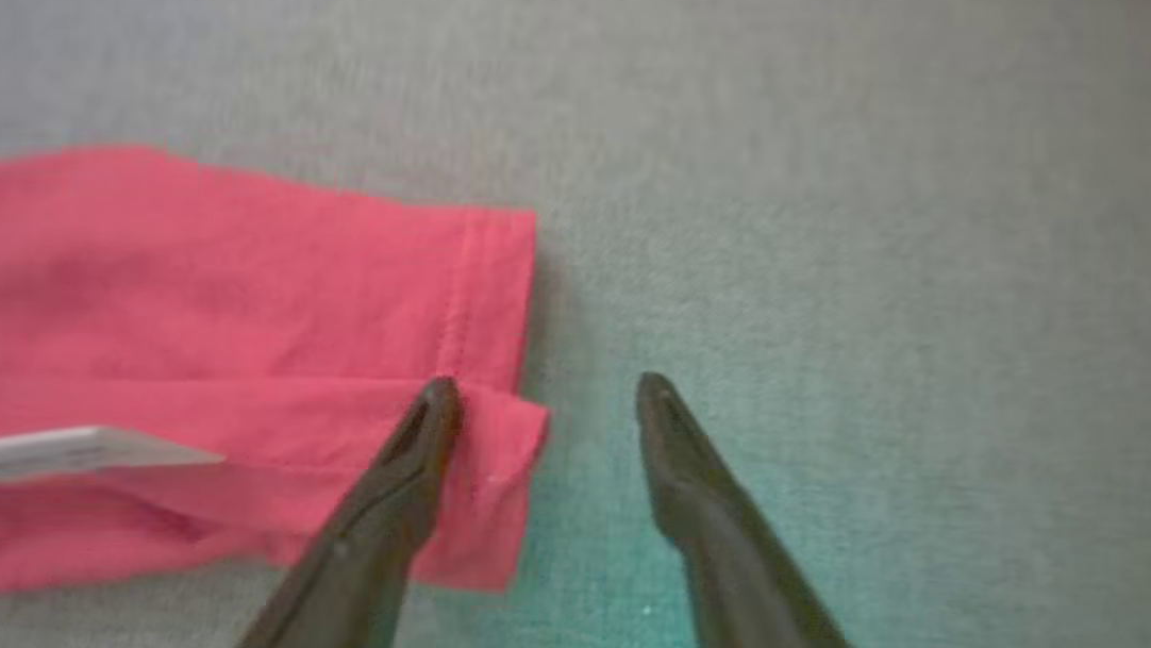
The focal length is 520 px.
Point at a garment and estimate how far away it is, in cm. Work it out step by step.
Position in the image: (219, 309)
Endpoints: (202, 165), (202, 562)
Apparent size = 562 - 165 = 397 px
Physical size ~ 9.8 cm
Depth = focal length * physical size / apparent size = 520 * 9.8 / 397 = 12.8 cm
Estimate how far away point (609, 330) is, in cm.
13.7
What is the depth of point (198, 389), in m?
0.111
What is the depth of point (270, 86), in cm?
16.2
